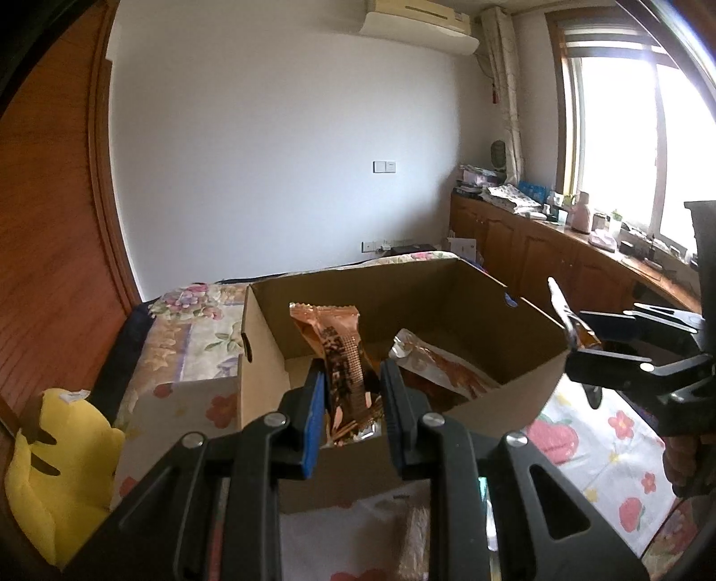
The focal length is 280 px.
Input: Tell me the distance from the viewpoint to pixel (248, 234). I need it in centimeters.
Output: 177.6 cm
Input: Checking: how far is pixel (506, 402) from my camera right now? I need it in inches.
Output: 7.2 in
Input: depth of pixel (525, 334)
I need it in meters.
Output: 0.284 m
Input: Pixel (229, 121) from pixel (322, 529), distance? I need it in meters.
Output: 1.934 m
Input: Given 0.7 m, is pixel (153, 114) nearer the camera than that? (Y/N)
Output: N
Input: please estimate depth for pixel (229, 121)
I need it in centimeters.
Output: 135.7 cm
